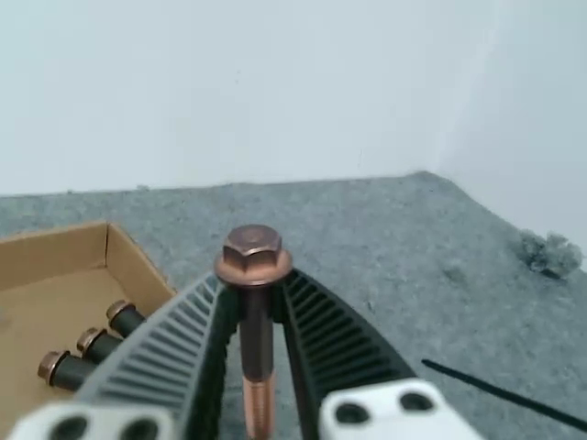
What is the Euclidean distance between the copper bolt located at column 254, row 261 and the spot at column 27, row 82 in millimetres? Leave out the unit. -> 334
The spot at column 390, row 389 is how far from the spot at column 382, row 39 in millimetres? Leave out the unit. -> 491
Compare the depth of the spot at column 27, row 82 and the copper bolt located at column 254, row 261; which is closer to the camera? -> copper bolt located at column 254, row 261
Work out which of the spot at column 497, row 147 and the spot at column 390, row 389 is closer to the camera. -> spot at column 390, row 389
